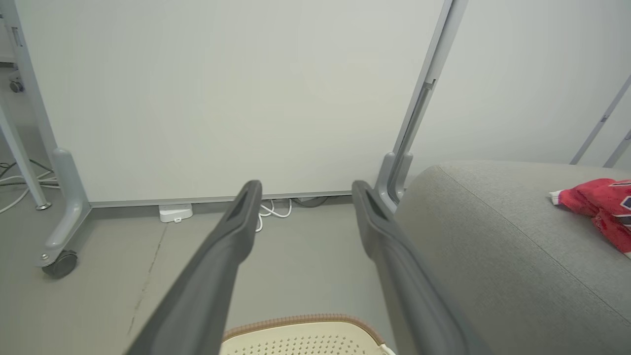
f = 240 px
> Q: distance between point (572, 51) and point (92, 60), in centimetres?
151.2 centimetres
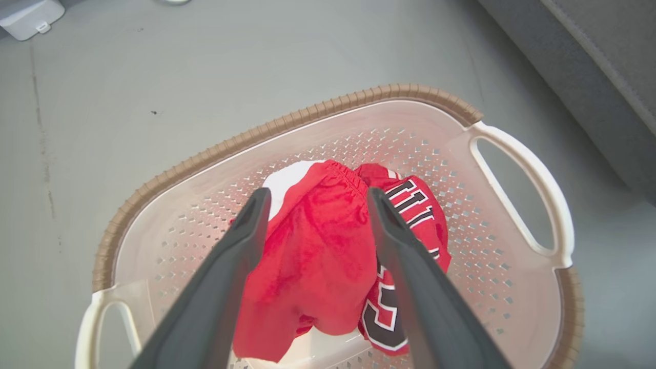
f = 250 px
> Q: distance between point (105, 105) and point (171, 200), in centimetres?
32.3 centimetres
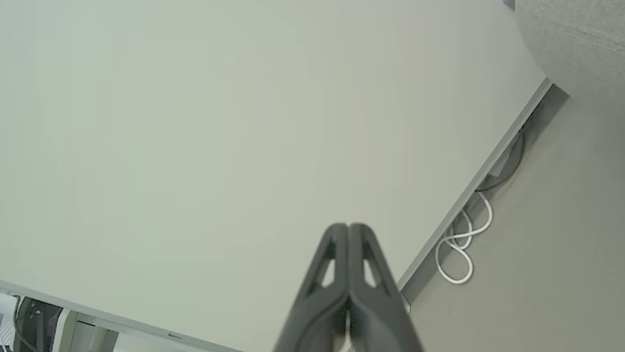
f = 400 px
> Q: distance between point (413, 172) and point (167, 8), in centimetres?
50.6 centimetres
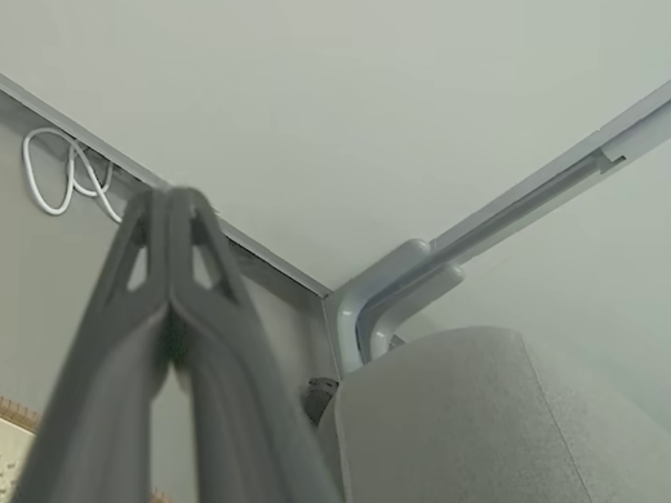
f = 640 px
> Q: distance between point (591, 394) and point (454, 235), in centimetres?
32.1 centimetres
